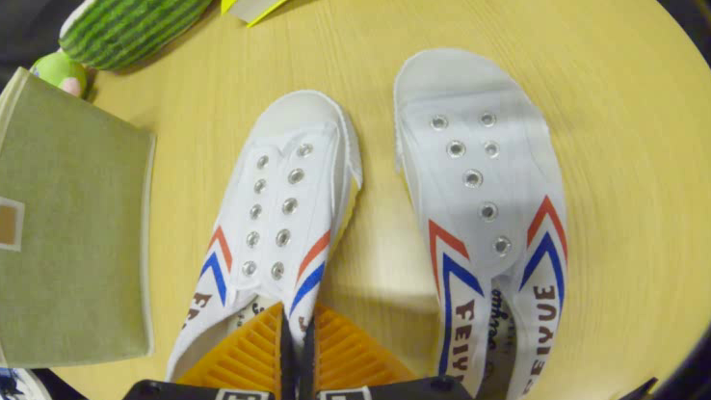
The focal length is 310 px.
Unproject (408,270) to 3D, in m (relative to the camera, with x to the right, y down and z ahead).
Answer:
(0.034, 0.050, 0.187)

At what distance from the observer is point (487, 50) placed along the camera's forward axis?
199mm

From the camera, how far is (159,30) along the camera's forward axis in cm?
27.3

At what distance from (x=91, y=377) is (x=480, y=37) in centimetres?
67.4

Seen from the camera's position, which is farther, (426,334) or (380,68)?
(380,68)

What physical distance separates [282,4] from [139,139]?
0.792 ft

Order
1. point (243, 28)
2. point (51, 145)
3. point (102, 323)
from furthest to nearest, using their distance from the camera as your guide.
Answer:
point (243, 28)
point (102, 323)
point (51, 145)

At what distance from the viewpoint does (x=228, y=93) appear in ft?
0.877

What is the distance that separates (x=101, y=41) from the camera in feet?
0.797

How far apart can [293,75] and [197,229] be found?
0.177 m

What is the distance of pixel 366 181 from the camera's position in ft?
0.685

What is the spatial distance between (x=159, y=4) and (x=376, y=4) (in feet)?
0.832

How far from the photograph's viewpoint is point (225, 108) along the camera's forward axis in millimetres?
262

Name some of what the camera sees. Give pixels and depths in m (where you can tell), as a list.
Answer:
- small green toy (61, 71): 0.288 m
- yellow wooden table (641, 146)
- watermelon-shaped plush (149, 2): 0.226 m
- olive-green fabric storage box (63, 233): 0.161 m

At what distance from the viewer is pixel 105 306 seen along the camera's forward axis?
0.189 m

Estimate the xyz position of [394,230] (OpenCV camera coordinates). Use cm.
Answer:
(2.5, 2.2, 19.6)

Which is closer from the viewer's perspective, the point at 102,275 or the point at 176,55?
the point at 102,275

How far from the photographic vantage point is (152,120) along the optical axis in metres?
0.293
